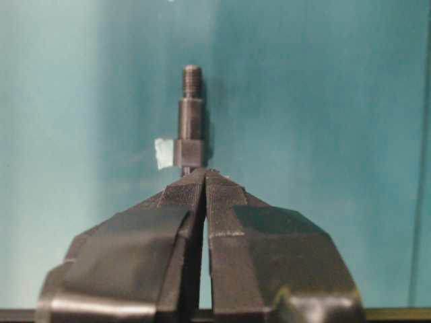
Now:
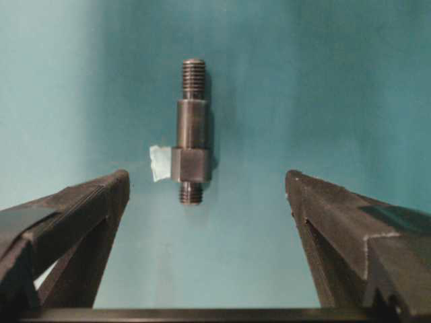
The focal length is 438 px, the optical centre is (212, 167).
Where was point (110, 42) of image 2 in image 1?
[122, 51]
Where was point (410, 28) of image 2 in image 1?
[371, 39]
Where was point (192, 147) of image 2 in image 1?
[191, 138]
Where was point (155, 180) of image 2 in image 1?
[159, 168]
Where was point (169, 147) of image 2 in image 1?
[171, 139]
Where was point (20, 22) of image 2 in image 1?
[48, 36]
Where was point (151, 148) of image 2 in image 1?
[156, 141]
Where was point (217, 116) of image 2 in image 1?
[212, 113]
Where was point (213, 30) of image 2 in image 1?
[208, 41]
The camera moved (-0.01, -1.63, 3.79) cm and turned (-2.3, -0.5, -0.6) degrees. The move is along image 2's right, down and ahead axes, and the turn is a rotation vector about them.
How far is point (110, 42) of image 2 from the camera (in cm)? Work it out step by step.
Match in image 1: (122, 51)
Lens distortion: small
With the camera's turn undone = (122, 51) rotated by (2.3, 0.5, 0.6) degrees = (126, 31)
Shift in x = 126 - 110 = 16 px
Pixels from centre = 126 - 212 = -86 px
Depth = (focal length · move right - pixels from centre · move ahead) / shift = (438 · (-0.01) - (-86) · 3.79) / 16 = (-4.38 - (-325.94)) / 16 = 321.56 / 16 = 20.1 cm
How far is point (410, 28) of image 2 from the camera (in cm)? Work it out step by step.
Match in image 1: (371, 39)
Lens distortion: small
With the camera's turn undone = (371, 39) rotated by (2.3, 0.5, 0.6) degrees = (379, 21)
Shift in x = 379 - 410 = -31 px
Pixels from centre = 379 - 212 = 167 px
Depth = (focal length · move right - pixels from centre · move ahead) / shift = (438 · (-0.01) - 167 · 3.79) / (-31) = (-4.38 - 632.93) / (-31) = -637.31 / (-31) = 20.6 cm
